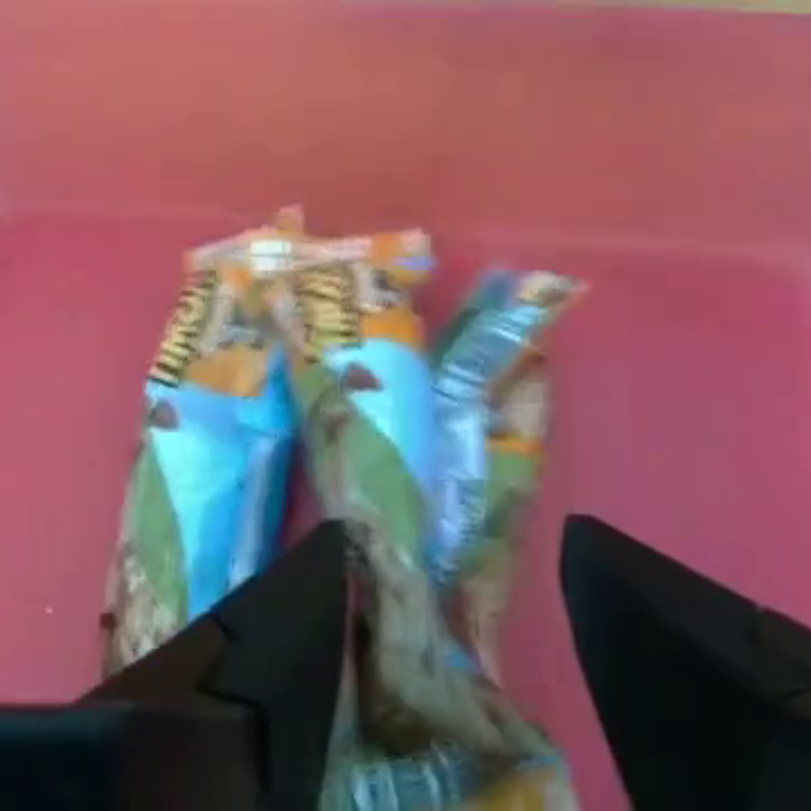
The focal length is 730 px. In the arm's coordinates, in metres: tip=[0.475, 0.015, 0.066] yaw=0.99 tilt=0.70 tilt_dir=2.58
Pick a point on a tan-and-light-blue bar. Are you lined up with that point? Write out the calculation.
Tan-and-light-blue bar: at (402, 631)
Going straight down, the gripper lands at: (444, 555)
Offset right in the picture ≈ -0.008 m
Offset up in the picture ≈ -0.014 m
Picture right, in the arm's axes = (cos(yaw), sin(yaw)) = (cos(0.99), sin(0.99)) = (0.549, 0.836)
Picture up, in the arm's axes = (-sin(yaw), cos(yaw)) = (-0.836, 0.549)
Move = offset right × picture right + offset up × picture up = -0.008 × (0.549, 0.836) + (-0.014) × (-0.836, 0.549) = (0.007, -0.014) m
Goal = tip + move = (0.475, 0.015) + (0.007, -0.014) = (0.482, 0.001) m
Distance to move = √(0.007² + (-0.014)²) = 0.016 m
Lined up (within 0.02 m)? 0.016 < 0.02, so yes
